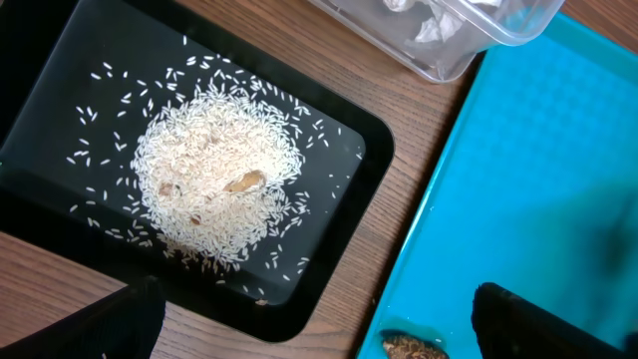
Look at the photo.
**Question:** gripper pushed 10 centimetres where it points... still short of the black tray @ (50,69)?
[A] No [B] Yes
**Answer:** B

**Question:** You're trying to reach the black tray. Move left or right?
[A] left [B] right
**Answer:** A

